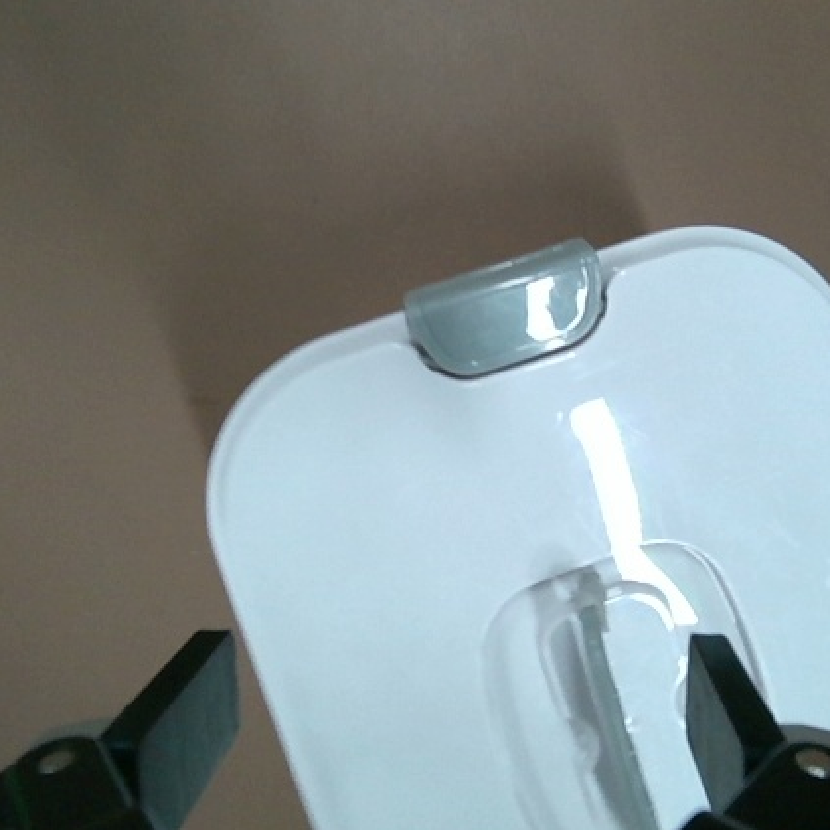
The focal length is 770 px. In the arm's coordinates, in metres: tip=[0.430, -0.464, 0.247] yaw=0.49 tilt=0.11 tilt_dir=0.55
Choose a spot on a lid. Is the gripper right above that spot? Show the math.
Lid: at (475, 566)
Spot straight below the gripper: (448, 547)
Offset right in the image ≈ 0.008 m
Offset up in the image ≈ -0.008 m
Image right, in the arm's axes = (cos(yaw), sin(yaw)) = (cos(0.49), sin(0.49)) = (0.882, 0.471)
Image up, in the arm's axes = (-sin(yaw), cos(yaw)) = (-0.471, 0.882)
Move = offset right × image right + offset up × image up = 0.008 × (0.882, 0.471) + (-0.008) × (-0.471, 0.882) = (0.011, -0.003) m
Goal = tip + move = (0.430, -0.464) + (0.011, -0.003) = (0.441, -0.467) m
Distance to move = √(0.011² + (-0.003)²) = 0.011 m
Lined up (within 0.02 m)? 0.011 < 0.02, so yes
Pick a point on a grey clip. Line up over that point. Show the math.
Grey clip: at (479, 323)
Spot straight below the gripper: (448, 547)
Offset right in the image ≈ 0.011 m
Offset up in the image ≈ 0.076 m
Image right, in the arm's axes = (cos(yaw), sin(yaw)) = (cos(0.49), sin(0.49)) = (0.882, 0.471)
Image up, in the arm's axes = (-sin(yaw), cos(yaw)) = (-0.471, 0.882)
Move = offset right × image right + offset up × image up = 0.011 × (0.882, 0.471) + 0.076 × (-0.471, 0.882) = (-0.026, 0.072) m
Goal = tip + move = (0.430, -0.464) + (-0.026, 0.072) = (0.404, -0.392) m
Distance to move = √((-0.026)² + 0.072²) = 0.077 m
Lined up already (within 0.02 m)? 0.077 ≥ 0.02, so no
